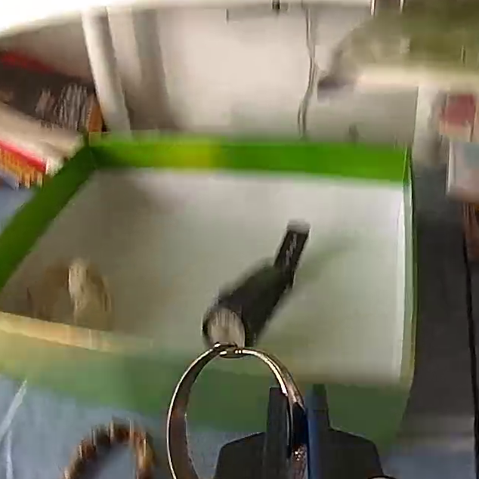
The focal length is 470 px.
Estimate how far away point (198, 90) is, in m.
0.515
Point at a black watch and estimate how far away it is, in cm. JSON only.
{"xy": [257, 289], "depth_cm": 29.0}
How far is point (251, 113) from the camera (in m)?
0.527
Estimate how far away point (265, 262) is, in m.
0.343
